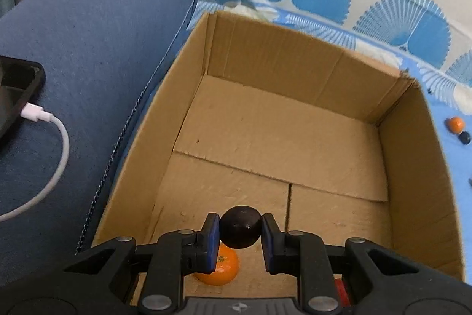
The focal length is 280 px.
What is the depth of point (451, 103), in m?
0.517
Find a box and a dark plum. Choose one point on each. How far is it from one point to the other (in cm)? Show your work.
Box: pixel (287, 57), depth ≈ 32.7 cm
Dark plum: pixel (241, 227), depth ≈ 13.4 cm
Difference in the image plane ≈ 16.1 cm
Depth difference = 32.7 - 13.4 = 19.3 cm
Distance = sqrt(difference in the image plane^2 + depth difference^2) = sqrt(16.1^2 + 19.3^2) = 25.1 cm
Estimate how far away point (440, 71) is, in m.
0.576
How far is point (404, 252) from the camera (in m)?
0.256
